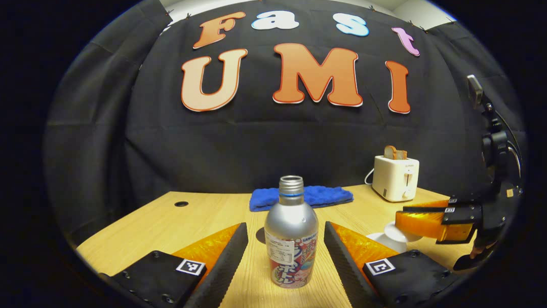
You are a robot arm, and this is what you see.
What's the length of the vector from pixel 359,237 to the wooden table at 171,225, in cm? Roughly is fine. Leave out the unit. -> 44
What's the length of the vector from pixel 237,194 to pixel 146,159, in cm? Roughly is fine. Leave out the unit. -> 47
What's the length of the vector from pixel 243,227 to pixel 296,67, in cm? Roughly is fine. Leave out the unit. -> 62
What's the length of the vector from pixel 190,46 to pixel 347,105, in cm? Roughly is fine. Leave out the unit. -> 84
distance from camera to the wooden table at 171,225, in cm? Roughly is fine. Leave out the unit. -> 33
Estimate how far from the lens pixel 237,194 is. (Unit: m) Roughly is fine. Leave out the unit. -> 0.63
